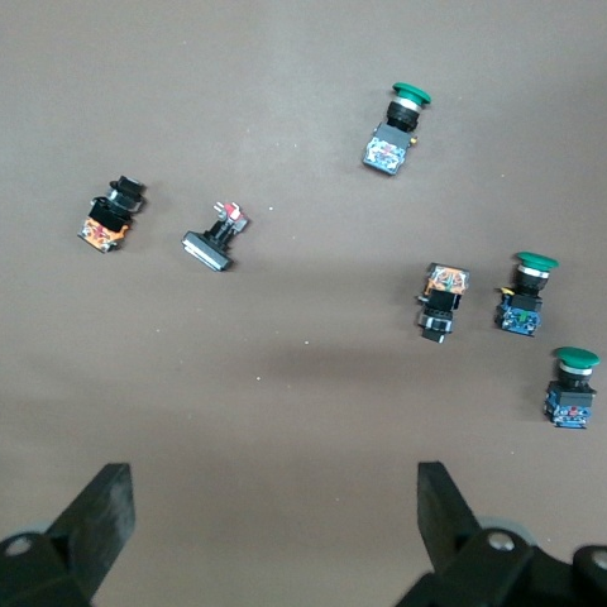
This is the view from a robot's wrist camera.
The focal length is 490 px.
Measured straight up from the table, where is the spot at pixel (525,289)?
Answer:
approx. 0.021 m
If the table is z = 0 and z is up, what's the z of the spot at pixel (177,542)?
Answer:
approx. 0.000 m
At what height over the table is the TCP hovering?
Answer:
approx. 0.360 m
